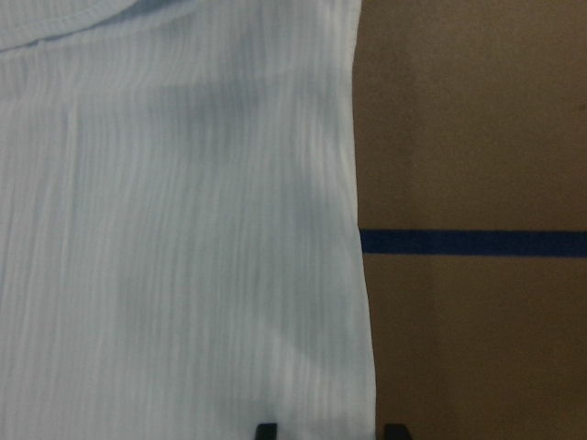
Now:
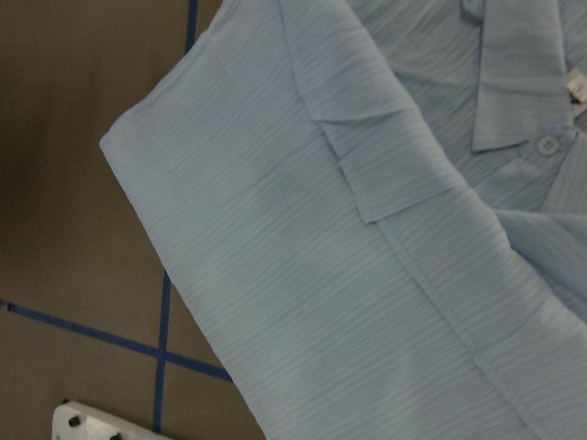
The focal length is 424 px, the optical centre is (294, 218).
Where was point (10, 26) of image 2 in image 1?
out of view
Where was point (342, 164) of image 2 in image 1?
out of view
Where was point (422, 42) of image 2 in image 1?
out of view
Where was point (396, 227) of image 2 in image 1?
out of view
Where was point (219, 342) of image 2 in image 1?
out of view
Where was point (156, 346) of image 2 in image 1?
out of view
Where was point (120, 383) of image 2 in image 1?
out of view
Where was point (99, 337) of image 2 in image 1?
out of view
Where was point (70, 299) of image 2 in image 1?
out of view
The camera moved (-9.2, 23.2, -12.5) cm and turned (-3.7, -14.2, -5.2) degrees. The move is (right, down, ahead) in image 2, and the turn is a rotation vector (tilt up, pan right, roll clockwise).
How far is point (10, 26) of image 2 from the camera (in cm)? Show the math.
Same point in image 1: out of view, so can't triangulate
Depth by eye ~ 49.7 cm
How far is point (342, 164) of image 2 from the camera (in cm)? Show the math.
Same point in image 1: out of view, so can't triangulate
Depth by eye ~ 33.8 cm
